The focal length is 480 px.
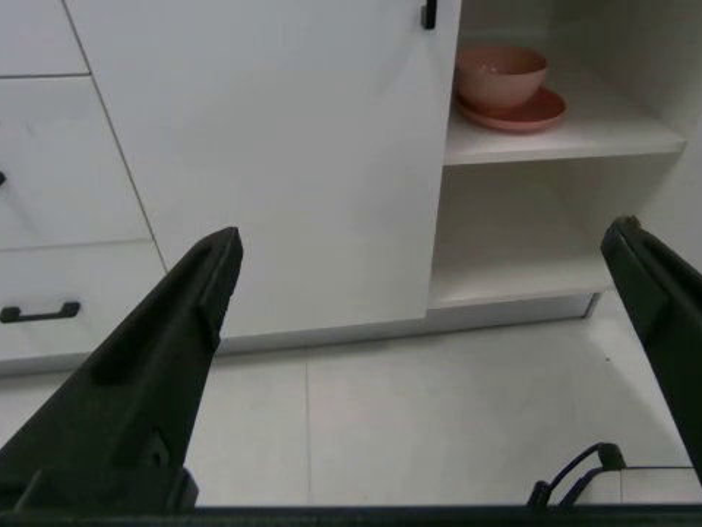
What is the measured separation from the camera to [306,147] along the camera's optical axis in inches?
23.10

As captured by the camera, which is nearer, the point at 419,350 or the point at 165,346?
the point at 165,346

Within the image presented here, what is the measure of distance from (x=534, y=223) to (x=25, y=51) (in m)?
0.83

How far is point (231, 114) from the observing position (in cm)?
55.6

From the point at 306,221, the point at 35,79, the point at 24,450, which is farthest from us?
the point at 306,221

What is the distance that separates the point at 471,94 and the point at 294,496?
638 mm

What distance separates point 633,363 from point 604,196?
315 mm

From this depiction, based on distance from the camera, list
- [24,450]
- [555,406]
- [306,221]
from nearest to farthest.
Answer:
[24,450] → [306,221] → [555,406]

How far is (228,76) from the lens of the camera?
529 millimetres

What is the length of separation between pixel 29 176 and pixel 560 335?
86.9 centimetres

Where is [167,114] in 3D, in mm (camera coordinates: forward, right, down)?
(552, -201, -164)

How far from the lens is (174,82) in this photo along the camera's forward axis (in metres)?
0.53

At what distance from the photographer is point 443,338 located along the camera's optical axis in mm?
899

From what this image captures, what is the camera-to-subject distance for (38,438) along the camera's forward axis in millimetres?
72

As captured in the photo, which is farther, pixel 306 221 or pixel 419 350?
pixel 419 350

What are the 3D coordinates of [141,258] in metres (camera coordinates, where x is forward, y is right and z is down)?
(0.677, -0.282, -0.007)

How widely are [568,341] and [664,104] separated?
441 mm

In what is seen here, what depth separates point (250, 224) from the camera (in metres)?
0.65

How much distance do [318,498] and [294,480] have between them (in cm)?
4.7

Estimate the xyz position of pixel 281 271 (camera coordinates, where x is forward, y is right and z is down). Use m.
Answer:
(0.706, -0.098, 0.012)

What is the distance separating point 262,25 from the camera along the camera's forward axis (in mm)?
499

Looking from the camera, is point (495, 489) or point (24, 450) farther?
point (495, 489)

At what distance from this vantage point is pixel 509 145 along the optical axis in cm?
65.5
